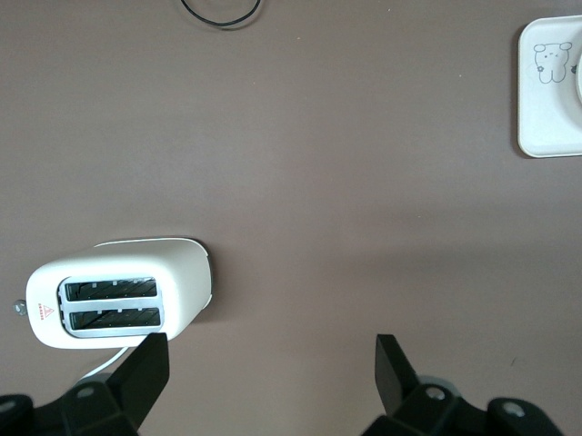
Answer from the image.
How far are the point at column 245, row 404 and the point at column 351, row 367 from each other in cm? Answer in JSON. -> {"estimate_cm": 21.1}
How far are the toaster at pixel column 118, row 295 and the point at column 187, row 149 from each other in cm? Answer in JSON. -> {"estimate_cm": 26.6}
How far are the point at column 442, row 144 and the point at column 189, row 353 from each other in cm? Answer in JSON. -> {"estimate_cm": 58.8}
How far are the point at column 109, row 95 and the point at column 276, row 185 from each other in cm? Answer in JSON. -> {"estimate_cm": 33.1}
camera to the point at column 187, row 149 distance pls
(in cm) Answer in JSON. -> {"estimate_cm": 61.5}
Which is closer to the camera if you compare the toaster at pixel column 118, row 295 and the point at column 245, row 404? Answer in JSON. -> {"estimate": "toaster at pixel column 118, row 295"}
